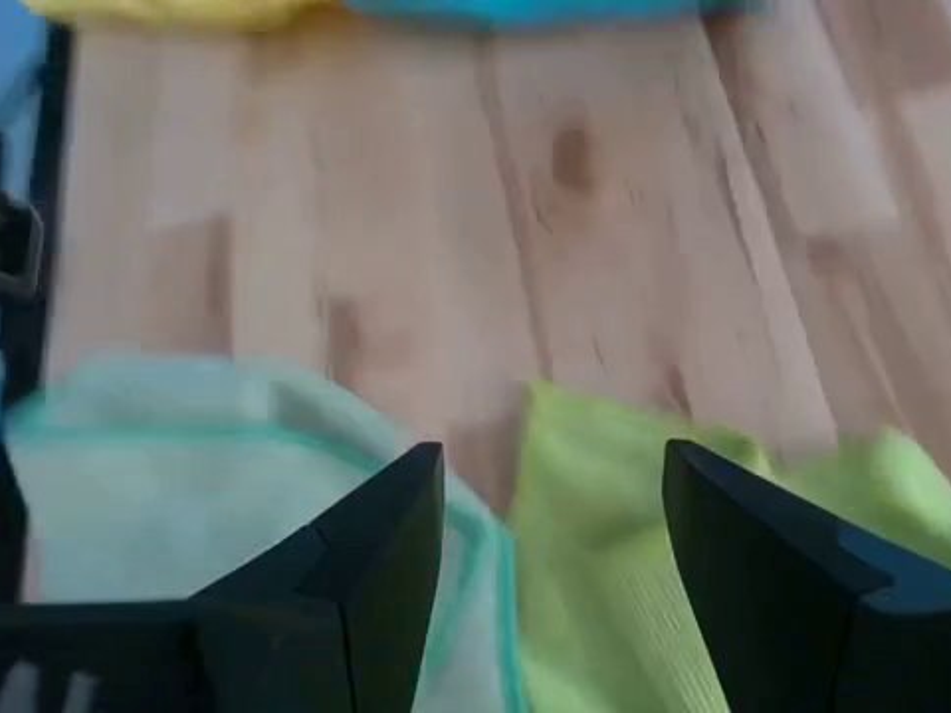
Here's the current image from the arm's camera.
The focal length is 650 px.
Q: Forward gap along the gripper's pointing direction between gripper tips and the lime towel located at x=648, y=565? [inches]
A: 2.4 inches forward.
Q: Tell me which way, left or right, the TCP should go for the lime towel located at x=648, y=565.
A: I'd say right.
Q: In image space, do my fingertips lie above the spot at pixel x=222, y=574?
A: Yes.
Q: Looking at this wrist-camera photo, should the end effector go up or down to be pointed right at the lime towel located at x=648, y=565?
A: Should be down.
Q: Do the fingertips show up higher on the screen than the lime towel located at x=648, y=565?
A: Yes.
